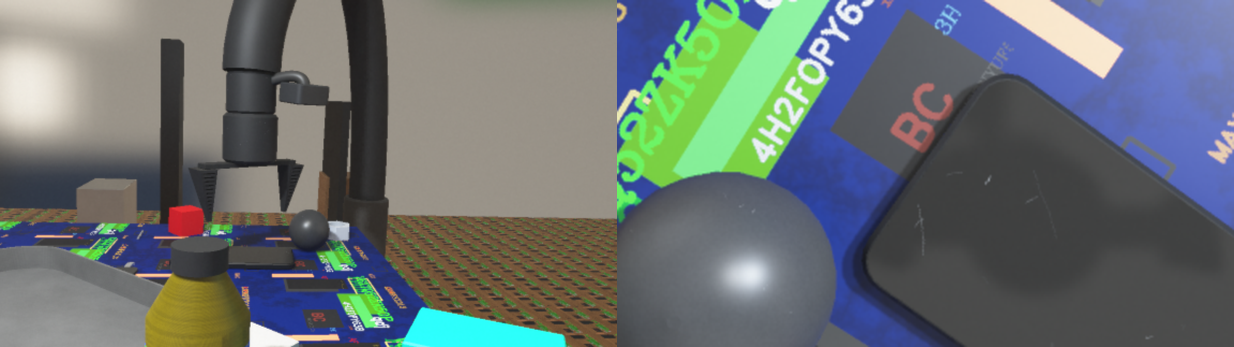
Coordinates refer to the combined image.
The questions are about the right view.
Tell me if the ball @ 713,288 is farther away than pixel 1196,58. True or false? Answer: false
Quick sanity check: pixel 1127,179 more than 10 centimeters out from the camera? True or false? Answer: true
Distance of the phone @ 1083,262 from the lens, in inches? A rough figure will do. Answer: roughly 8 inches
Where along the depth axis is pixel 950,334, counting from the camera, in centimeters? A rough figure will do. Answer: roughly 20 centimeters
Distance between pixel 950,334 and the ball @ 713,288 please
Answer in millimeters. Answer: roughly 73 millimeters
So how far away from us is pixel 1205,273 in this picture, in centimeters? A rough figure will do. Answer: roughly 19 centimeters
